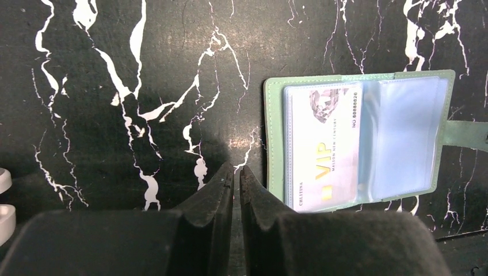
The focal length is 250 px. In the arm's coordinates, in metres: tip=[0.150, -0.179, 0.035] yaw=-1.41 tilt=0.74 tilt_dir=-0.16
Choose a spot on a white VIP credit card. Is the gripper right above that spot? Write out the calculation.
White VIP credit card: at (322, 106)
Where the gripper would land: (227, 161)
Offset right in the image ≈ 0.064 m
Offset up in the image ≈ 0.036 m
Image right, in the arm's axes = (cos(yaw), sin(yaw)) = (cos(-1.41), sin(-1.41)) = (0.160, -0.987)
Image up, in the arm's axes = (-sin(yaw), cos(yaw)) = (0.987, 0.160)
Move = offset right * image right + offset up * image up = 0.064 * (0.160, -0.987) + 0.036 * (0.987, 0.160) = (0.046, -0.057) m
New position = tip + move = (0.150, -0.179) + (0.046, -0.057) = (0.196, -0.236) m
Length of the move = sqrt(0.046^2 + (-0.057)^2) = 0.073 m
Lined up (within 0.02 m)? 0.073 >= 0.02, so no
